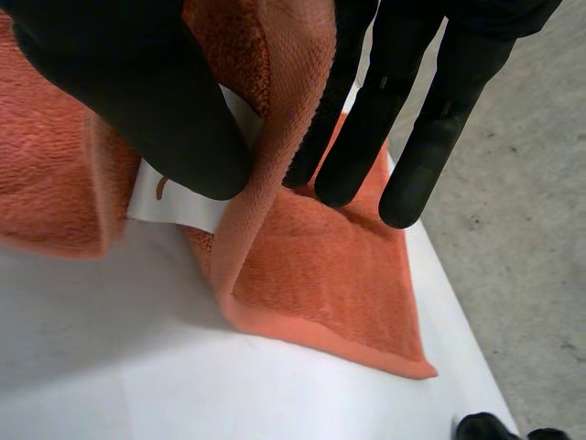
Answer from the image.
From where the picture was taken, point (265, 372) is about 0.186 meters away.
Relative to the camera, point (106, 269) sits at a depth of 0.147 meters.
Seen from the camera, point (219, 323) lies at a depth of 0.178 meters.
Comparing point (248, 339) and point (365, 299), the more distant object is point (365, 299).
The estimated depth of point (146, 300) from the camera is 0.154 meters.
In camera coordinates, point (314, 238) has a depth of 0.280 meters.
